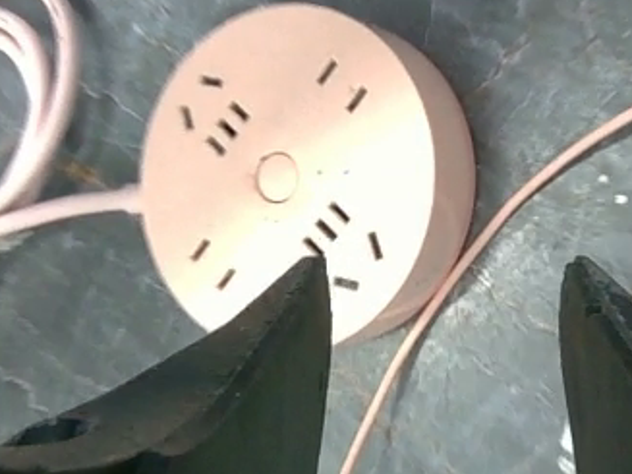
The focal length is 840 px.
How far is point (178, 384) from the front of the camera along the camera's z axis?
0.09 metres

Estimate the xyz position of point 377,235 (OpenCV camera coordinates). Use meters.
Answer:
(0.017, -0.001, 0.225)

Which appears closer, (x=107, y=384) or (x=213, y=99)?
(x=213, y=99)

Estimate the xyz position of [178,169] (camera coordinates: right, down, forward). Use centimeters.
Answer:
(-4.0, -2.1, 26.1)

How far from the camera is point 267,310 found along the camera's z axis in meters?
0.12

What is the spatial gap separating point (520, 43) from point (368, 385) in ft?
0.37

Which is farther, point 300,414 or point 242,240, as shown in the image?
point 242,240

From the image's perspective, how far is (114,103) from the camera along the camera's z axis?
1.034 ft

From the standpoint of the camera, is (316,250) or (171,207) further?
(171,207)

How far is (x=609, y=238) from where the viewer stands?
22.0cm

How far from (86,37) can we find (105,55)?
12mm

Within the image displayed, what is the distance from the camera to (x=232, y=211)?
0.822 ft

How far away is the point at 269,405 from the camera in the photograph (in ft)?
0.33

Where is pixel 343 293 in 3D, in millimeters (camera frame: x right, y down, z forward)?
(8, 15, 231)

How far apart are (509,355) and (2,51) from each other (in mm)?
236

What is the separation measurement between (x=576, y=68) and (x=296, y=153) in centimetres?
8.2

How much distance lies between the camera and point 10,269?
0.34 meters

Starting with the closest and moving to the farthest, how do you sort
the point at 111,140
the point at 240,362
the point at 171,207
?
the point at 240,362 → the point at 171,207 → the point at 111,140

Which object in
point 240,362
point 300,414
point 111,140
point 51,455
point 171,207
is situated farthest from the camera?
point 111,140

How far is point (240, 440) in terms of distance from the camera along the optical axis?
8.8 cm

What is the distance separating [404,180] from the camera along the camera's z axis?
22.1cm

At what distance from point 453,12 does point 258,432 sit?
0.589 ft
